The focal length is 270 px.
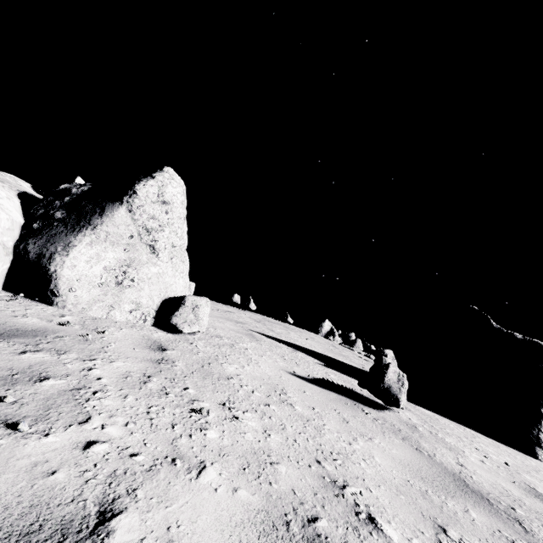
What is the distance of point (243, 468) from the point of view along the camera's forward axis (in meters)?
1.50

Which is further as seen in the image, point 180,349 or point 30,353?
point 180,349

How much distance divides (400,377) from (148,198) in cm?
436

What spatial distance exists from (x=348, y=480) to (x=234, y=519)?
95 centimetres

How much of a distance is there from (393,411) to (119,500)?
156 inches

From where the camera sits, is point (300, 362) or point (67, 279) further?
point (300, 362)

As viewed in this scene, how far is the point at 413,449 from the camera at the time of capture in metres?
2.79

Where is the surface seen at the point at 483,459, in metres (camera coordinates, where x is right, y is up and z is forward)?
(2.59, -2.30, 3.32)

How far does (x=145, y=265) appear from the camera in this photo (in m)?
3.88

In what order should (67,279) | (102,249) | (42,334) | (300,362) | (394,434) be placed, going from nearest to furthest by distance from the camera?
(42,334) → (394,434) → (67,279) → (102,249) → (300,362)

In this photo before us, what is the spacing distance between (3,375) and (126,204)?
8.52 feet

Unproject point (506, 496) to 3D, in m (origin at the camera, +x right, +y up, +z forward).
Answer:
(2.07, -1.99, 2.39)

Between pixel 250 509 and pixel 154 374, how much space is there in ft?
4.66

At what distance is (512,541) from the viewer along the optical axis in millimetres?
1703

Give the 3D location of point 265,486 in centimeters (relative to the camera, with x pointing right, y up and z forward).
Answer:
(-3, -112, 142)

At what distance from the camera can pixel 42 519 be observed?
2.91 ft

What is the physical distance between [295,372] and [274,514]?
3.04 m

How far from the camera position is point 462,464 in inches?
113

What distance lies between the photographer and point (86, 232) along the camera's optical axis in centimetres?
349

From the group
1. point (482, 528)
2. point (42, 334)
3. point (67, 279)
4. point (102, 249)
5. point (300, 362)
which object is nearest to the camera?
point (482, 528)

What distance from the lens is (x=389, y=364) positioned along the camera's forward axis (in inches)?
151

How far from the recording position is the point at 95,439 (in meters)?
1.34

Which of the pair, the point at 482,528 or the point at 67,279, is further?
the point at 67,279
